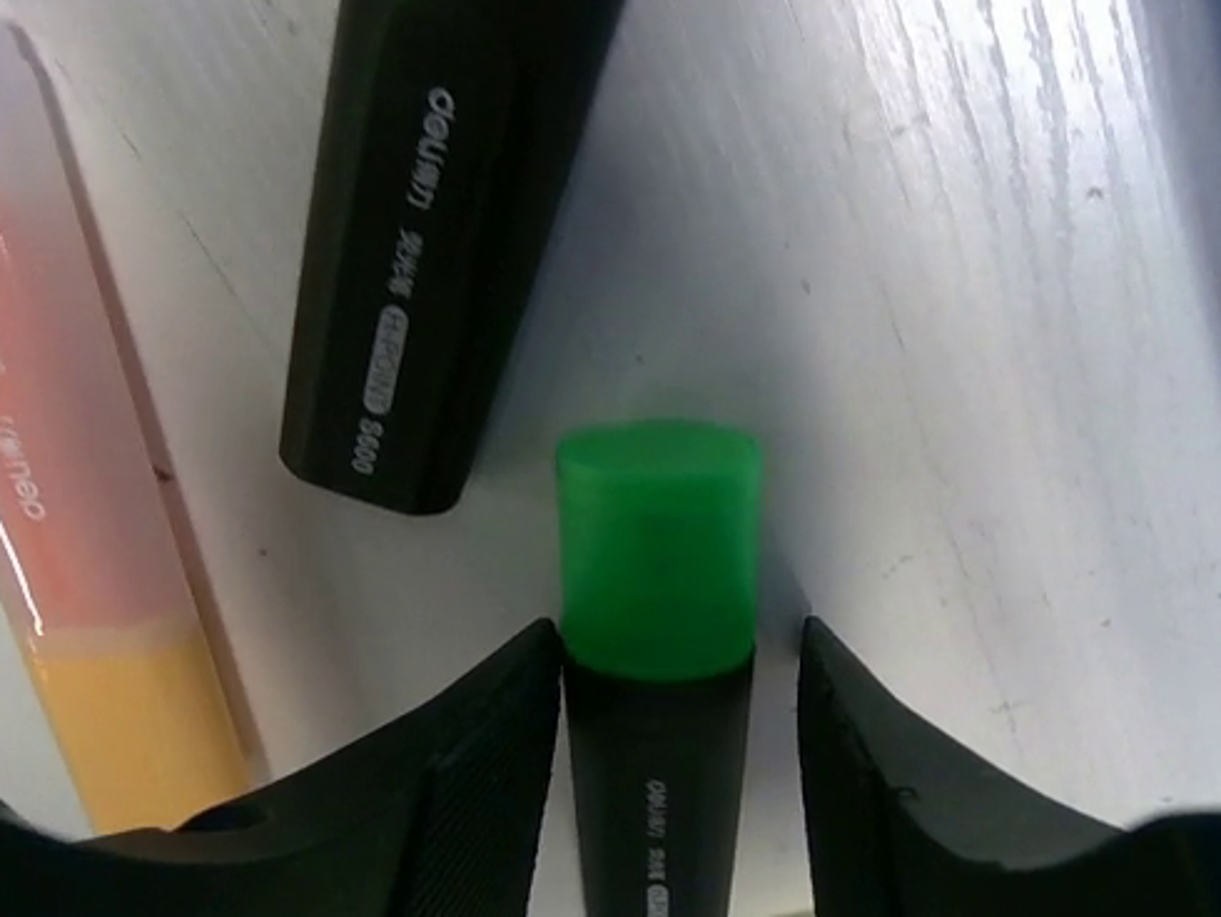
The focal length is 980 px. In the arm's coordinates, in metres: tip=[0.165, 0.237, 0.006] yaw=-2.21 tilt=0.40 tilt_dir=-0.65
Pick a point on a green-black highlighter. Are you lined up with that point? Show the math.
Green-black highlighter: pixel (656, 492)
Where the gripper would land: (674, 639)
Error right in the image ≈ -0.001 m
Error up in the image ≈ 0.034 m
Image right, in the arm's axes = (cos(yaw), sin(yaw)) = (cos(-2.21), sin(-2.21)) = (-0.597, -0.803)
Image up, in the arm's axes = (-sin(yaw), cos(yaw)) = (0.803, -0.597)
Move = error right · image right + error up · image up = -0.001 · (-0.597, -0.803) + 0.034 · (0.803, -0.597) = (0.028, -0.019) m
Goal = tip + move = (0.165, 0.237) + (0.028, -0.019) = (0.193, 0.218) m
Distance to move = √(0.028² + (-0.019)²) = 0.034 m
Lined up (within 0.02 m)? 0.034 ≥ 0.02, so no
